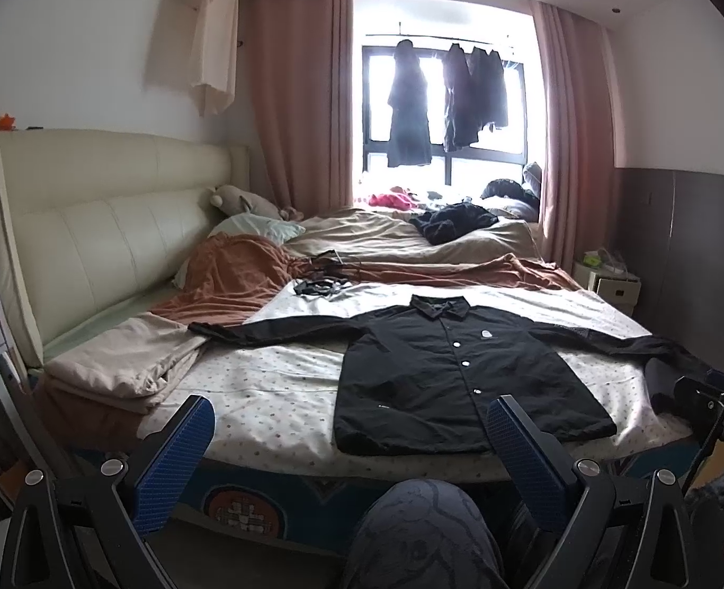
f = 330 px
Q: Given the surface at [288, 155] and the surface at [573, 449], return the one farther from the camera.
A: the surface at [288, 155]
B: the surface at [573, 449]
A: A
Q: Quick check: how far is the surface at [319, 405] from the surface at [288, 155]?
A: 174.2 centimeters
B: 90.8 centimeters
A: A
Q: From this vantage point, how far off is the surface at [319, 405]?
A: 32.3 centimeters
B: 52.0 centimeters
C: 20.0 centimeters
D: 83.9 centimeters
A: B
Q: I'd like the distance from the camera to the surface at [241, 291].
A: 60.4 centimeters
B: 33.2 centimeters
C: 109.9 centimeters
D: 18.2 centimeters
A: C
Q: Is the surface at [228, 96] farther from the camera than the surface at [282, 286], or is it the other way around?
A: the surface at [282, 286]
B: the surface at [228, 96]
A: B
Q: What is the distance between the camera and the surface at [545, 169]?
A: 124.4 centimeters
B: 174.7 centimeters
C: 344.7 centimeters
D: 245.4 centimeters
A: B
